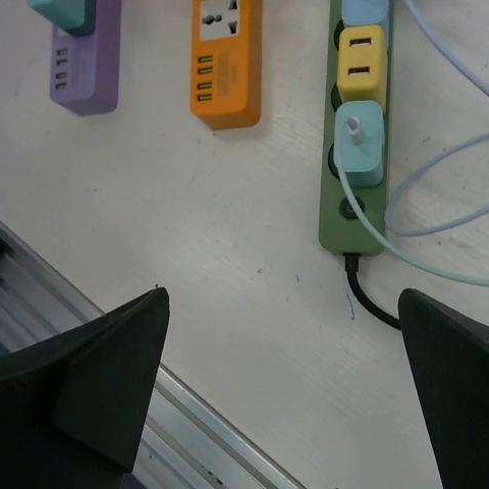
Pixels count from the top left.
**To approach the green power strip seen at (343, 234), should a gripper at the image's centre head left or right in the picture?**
right

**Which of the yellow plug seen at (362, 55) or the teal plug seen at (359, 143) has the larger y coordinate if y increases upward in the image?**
the yellow plug

